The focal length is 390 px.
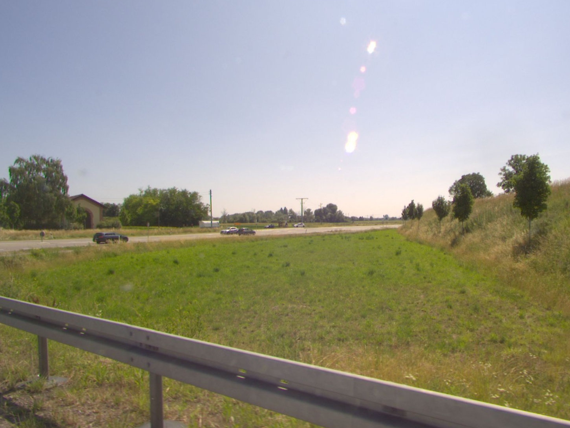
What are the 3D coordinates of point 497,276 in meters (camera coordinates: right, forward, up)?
(12.11, 20.78, -3.42)

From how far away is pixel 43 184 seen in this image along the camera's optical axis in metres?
82.8

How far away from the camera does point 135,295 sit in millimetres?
19638

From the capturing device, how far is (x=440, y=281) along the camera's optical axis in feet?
68.3

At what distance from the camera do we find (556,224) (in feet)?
75.6

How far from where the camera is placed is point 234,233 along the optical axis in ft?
210

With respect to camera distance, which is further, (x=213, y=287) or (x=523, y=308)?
(x=213, y=287)

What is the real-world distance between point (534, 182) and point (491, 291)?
397 inches

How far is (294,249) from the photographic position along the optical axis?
44398 millimetres

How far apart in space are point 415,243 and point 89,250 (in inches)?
1561

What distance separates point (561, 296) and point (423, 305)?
5.51m

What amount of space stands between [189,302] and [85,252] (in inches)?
1005

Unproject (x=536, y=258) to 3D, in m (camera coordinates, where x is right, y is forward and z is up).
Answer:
(13.12, 18.88, -2.24)

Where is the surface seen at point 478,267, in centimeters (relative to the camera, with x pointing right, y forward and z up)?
(1271, 2408, -335)

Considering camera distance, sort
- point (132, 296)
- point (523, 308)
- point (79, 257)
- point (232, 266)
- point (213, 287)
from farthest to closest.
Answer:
point (79, 257)
point (232, 266)
point (213, 287)
point (132, 296)
point (523, 308)

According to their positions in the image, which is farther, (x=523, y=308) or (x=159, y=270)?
(x=159, y=270)

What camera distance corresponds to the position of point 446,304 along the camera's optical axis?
15771mm

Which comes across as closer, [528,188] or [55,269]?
[528,188]

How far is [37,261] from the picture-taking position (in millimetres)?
31119

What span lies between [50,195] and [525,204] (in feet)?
284

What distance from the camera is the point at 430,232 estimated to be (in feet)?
198

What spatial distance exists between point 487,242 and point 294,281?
16600mm

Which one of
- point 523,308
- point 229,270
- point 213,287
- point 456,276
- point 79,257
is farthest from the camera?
point 79,257
